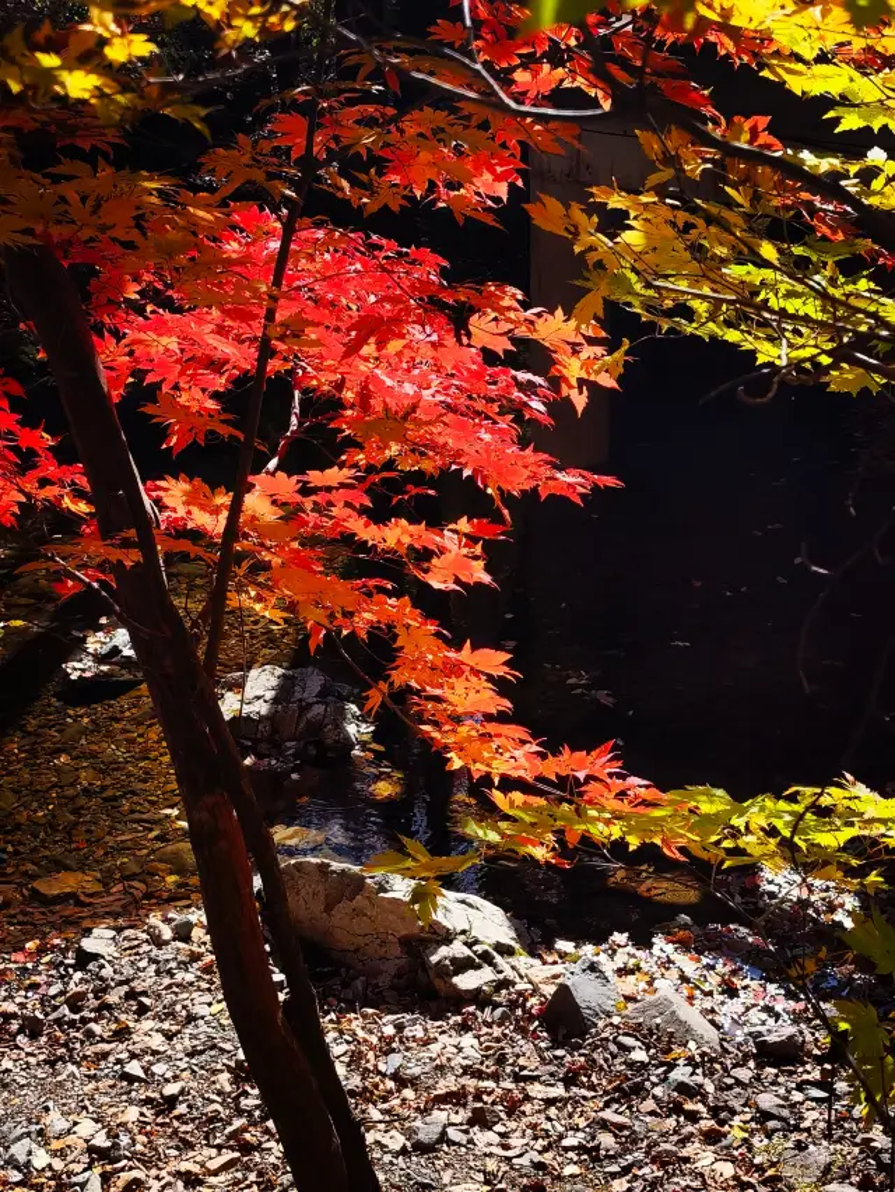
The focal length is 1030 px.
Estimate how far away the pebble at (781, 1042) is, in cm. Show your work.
Endpoints: (751, 1043), (805, 1043)
True span ≈ 25.0 cm
Apparent span = 805 − 751 = 54 px
Distance from the camera = focal length × true span / apparent span = 1030 × 25.0 / 54 = 476.9 cm
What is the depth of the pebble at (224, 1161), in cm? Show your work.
Endpoints: (205, 1172), (239, 1153)
True span ≈ 15.3 cm
Apparent span = √((239 − 205)² + (1172 − 1153)²) = 39 px
Distance from the camera = focal length × true span / apparent span = 1030 × 15.3 / 39 = 404.1 cm
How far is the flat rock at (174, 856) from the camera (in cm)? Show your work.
Endpoints: (152, 858), (194, 858)
True span ≈ 27.0 cm
Apparent span = 194 − 152 = 42 px
Distance from the camera = focal length × true span / apparent span = 1030 × 27.0 / 42 = 662.1 cm
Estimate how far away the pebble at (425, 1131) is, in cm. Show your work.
Endpoints: (408, 1134), (446, 1134)
True span ≈ 15.3 cm
Apparent span = 446 − 408 = 38 px
Distance from the camera = focal length × true span / apparent span = 1030 × 15.3 / 38 = 414.7 cm
